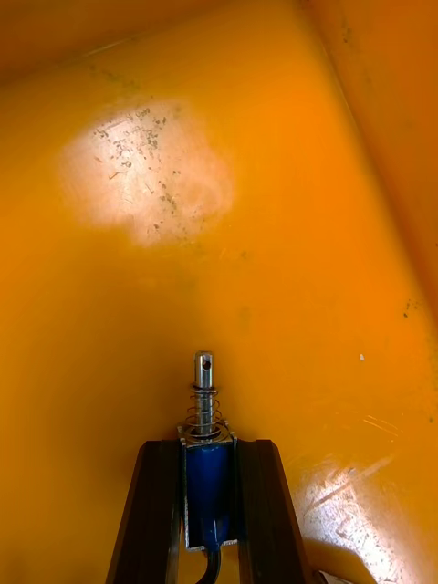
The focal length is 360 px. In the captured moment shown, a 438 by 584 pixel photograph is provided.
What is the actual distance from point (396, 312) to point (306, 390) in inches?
1.53

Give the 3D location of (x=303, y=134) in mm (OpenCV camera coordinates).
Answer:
(28, -44, 106)

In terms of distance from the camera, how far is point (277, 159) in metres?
0.10

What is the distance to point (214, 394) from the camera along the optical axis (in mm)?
100

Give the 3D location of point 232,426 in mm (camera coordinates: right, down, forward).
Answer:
(6, 42, 105)

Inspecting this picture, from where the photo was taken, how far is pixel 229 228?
10.3 cm

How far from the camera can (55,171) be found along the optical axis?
9.3cm

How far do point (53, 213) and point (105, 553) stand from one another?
94 mm

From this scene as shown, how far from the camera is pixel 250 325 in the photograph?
10.5 cm

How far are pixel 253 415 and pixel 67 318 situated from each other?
0.197 feet

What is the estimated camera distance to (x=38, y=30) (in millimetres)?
83

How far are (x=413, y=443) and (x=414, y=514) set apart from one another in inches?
0.95

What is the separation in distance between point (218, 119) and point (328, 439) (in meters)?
0.10

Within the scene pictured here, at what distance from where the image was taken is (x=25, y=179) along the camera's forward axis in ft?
0.30

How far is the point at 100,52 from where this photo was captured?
3.71 inches

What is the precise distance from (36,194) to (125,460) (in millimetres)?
75

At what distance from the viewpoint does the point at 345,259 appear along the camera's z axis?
0.362ft

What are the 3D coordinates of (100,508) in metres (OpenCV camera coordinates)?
(-0.030, 0.062, 0.098)
